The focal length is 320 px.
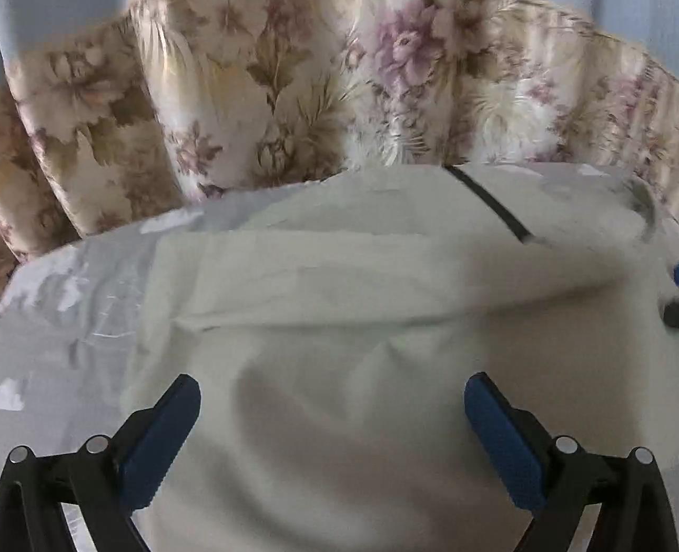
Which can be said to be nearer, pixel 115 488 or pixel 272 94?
pixel 115 488

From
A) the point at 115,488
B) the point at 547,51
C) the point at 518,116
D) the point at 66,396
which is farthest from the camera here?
the point at 518,116

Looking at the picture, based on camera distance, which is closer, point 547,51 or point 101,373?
point 101,373

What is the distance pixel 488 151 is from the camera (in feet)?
1.604

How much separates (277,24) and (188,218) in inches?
9.57

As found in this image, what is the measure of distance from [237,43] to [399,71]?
7.32 inches

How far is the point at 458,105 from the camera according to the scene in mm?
447

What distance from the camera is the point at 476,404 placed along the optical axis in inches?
3.67

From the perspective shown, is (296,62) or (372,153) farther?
(372,153)

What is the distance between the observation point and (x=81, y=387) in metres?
0.186

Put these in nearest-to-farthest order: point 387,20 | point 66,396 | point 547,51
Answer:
1. point 66,396
2. point 387,20
3. point 547,51

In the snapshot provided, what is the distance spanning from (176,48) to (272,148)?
6.94 inches

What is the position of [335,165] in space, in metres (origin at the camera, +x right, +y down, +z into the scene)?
(-0.005, -0.168, 0.474)

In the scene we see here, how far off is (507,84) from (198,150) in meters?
0.450

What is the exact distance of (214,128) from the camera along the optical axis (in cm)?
28.9

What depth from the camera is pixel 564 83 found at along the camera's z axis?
13.15 inches

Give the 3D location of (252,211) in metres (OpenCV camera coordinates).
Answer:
(-0.087, -0.066, 0.315)

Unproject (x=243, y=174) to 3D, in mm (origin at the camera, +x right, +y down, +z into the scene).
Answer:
(-107, -115, 343)

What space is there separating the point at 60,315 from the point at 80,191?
160mm

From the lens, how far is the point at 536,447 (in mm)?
61

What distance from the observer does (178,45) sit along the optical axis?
21.1cm

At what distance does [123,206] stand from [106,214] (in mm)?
33

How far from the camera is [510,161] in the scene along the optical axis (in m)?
0.478
